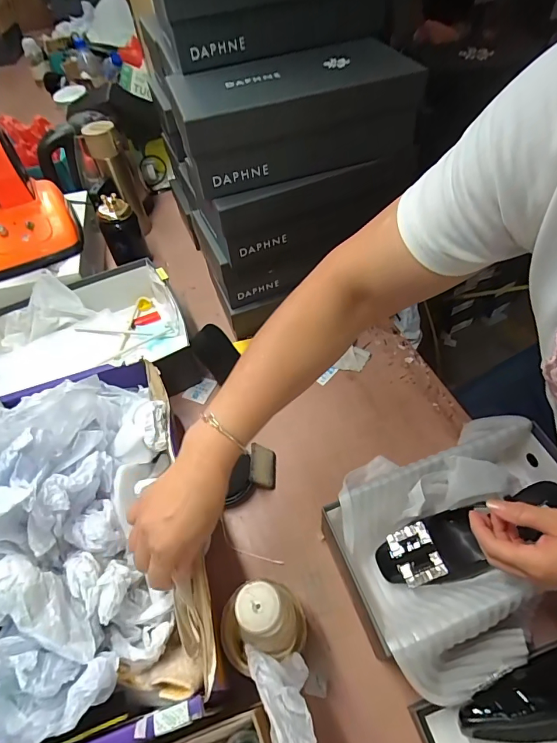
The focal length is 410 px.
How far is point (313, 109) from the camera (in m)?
0.509
